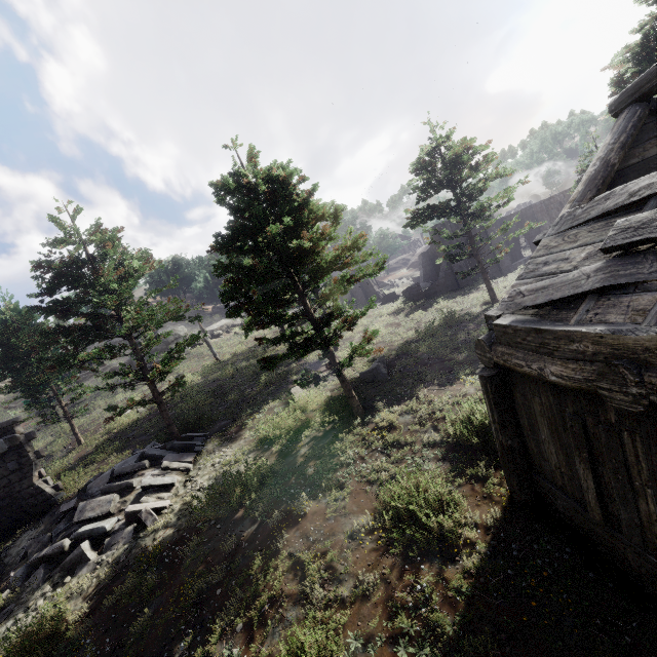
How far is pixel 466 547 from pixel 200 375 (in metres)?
26.6

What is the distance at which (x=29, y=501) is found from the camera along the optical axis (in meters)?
13.9

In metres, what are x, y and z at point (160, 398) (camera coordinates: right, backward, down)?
(-7.75, -15.16, 3.25)

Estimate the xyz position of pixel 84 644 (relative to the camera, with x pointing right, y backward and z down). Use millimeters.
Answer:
(-5239, -7059, 6783)

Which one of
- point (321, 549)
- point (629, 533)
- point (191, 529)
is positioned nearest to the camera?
point (629, 533)

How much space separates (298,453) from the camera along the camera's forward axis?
10.5 meters

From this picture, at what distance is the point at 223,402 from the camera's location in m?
18.9

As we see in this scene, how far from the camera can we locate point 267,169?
35.1 ft

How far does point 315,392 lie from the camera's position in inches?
599

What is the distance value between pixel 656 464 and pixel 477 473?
165 inches

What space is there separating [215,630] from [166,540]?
3844 millimetres

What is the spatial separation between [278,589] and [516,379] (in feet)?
19.2

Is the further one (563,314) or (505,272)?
(505,272)

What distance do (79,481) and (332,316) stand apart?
15.4m

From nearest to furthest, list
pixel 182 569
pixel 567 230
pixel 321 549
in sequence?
pixel 567 230, pixel 321 549, pixel 182 569

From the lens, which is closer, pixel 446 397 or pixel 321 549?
pixel 321 549

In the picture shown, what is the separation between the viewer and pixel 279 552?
702 centimetres

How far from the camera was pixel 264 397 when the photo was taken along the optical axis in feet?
55.7

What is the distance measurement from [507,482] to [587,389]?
3376mm

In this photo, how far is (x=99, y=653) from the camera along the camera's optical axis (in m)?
6.55

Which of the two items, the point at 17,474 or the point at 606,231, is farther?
the point at 17,474

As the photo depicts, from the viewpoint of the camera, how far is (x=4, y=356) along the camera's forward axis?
58.4 feet

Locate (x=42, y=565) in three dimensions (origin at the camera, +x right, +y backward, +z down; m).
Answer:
(-8.66, -9.95, 7.16)
